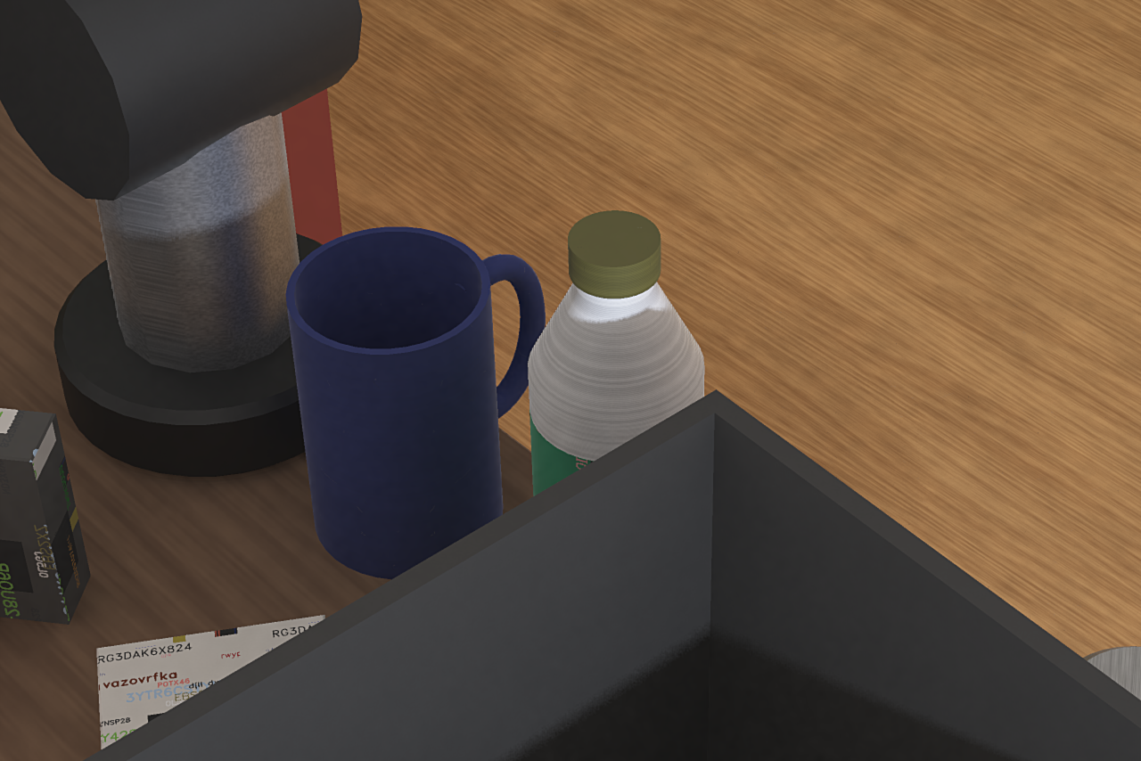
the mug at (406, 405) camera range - 0.86 meters
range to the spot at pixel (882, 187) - 2.31 meters
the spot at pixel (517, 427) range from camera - 2.07 meters
